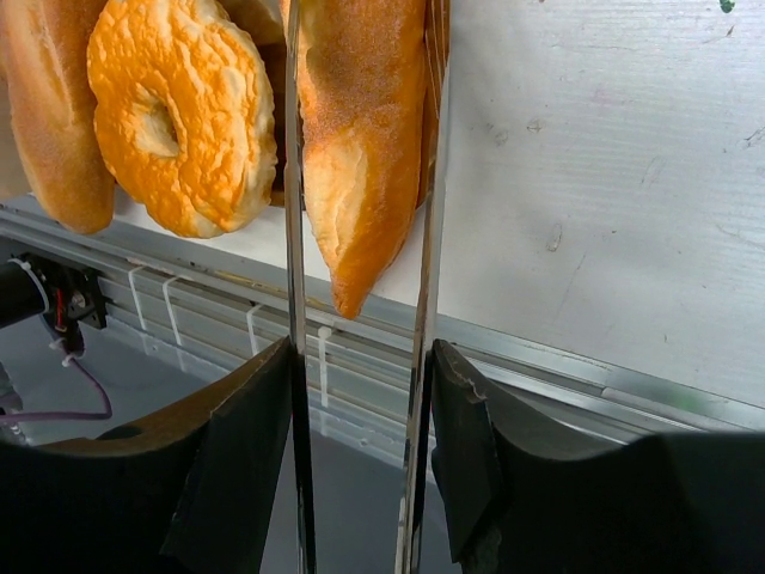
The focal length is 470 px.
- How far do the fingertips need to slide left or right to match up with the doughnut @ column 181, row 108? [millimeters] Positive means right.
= -104
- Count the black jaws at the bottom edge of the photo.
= There are two black jaws.
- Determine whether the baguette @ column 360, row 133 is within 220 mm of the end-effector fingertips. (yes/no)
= yes
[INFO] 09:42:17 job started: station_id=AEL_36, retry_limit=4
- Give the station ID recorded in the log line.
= AEL_36
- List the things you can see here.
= Long breads, a ring-shaped bread, gripper jaws, a white surface, metal rails, a purple cable
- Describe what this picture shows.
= A two-jawed gripper is held over a long piece of bread, with more bread beside it on a white surface next to a metal rail.
